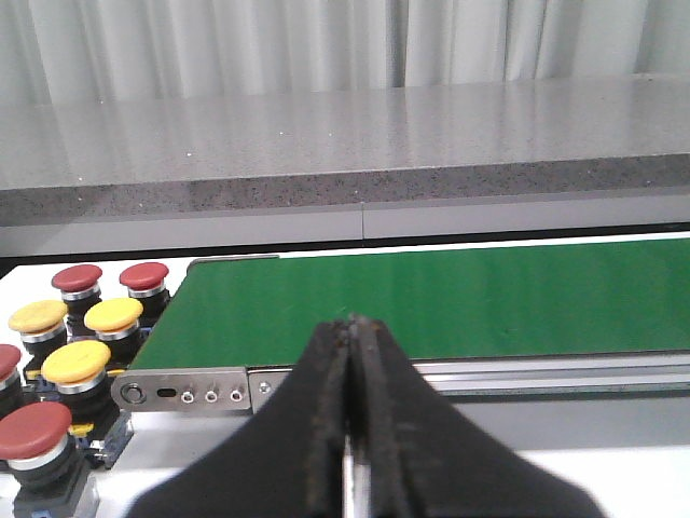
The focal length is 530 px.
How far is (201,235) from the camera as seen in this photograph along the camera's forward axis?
0.628 metres

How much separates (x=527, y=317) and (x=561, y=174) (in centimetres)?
29.3

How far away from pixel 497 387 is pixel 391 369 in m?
0.247

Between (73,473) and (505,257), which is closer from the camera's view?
(73,473)

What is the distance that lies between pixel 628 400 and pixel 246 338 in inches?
10.51

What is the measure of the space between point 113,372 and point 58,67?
2.806ft

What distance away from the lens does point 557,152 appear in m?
0.599

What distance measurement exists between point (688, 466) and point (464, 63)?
2.737 ft

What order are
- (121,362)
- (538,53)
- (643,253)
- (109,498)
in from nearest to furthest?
(109,498), (121,362), (643,253), (538,53)

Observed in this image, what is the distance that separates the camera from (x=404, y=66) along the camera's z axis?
1.009 m

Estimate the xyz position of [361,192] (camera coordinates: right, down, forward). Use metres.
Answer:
(0.018, -0.048, 0.599)

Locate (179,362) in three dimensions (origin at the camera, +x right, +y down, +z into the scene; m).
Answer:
(-0.102, 0.078, 0.325)

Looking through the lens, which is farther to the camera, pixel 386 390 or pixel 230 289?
pixel 230 289

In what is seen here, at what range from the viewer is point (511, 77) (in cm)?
103.2

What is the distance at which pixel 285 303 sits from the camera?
0.385m

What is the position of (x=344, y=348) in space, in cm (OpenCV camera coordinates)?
(0.0, 2.3, 10.9)

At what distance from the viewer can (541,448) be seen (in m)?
0.339

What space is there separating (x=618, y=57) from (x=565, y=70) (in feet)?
0.335

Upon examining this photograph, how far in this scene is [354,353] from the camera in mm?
109

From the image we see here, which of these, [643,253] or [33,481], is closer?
[33,481]

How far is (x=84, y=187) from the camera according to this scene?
59.4 cm

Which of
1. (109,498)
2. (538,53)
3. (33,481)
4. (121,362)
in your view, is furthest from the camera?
(538,53)

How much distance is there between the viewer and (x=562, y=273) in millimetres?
401
